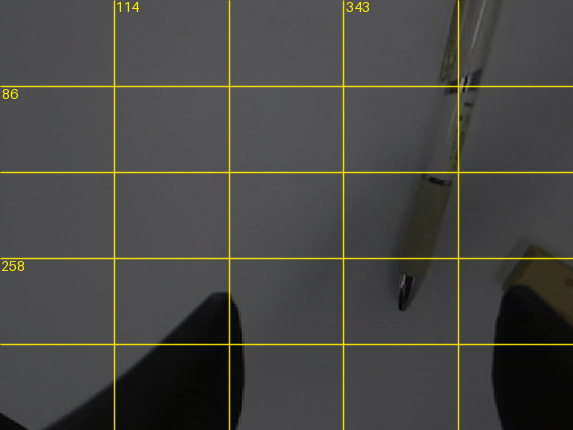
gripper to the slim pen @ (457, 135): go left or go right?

right

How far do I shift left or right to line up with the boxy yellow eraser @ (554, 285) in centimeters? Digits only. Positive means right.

+6.8

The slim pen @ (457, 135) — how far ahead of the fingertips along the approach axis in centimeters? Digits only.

10.3

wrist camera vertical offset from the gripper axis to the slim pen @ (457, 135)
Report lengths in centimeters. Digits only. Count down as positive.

-0.8

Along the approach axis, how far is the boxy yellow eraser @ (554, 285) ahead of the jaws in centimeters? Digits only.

9.3

